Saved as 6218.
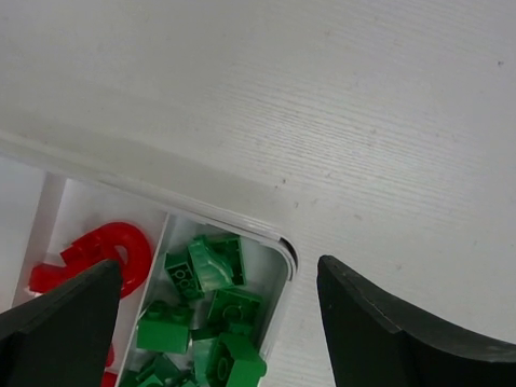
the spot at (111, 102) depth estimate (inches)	11.3
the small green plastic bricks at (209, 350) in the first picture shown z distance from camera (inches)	10.2
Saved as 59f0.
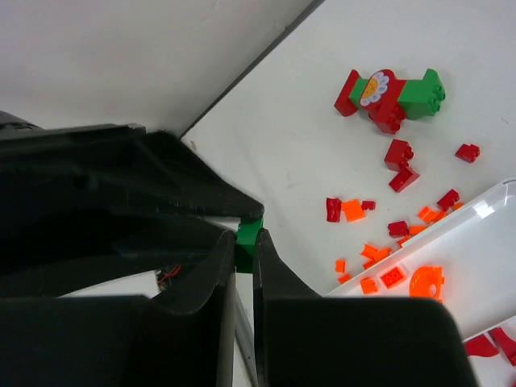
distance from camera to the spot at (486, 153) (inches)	14.5
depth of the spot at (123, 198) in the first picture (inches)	11.2
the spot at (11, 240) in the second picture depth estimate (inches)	5.5
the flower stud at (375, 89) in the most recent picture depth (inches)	17.0
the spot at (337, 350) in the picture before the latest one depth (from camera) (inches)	4.8
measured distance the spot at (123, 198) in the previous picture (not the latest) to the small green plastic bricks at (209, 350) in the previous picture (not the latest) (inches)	4.5
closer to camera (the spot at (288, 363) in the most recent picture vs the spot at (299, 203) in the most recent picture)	spot at (288, 363) in the most recent picture
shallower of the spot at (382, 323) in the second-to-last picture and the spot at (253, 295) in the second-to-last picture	spot at (382, 323) in the second-to-last picture
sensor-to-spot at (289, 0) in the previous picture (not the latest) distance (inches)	11.4
